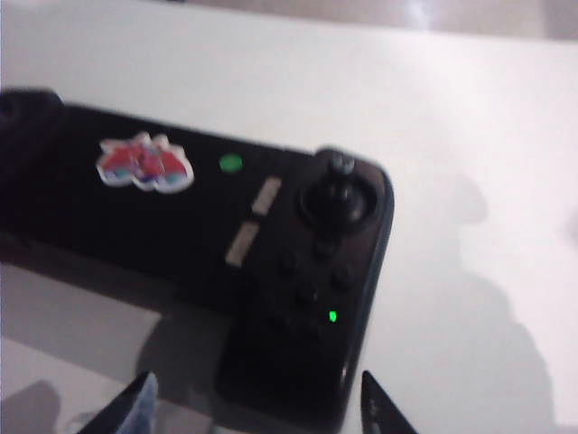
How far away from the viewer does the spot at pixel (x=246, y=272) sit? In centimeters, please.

approx. 14.0cm

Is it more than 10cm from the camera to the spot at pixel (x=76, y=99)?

yes

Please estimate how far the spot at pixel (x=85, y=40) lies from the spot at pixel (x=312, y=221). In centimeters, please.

approx. 26.4cm

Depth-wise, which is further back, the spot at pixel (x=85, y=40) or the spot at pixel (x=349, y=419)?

the spot at pixel (x=85, y=40)

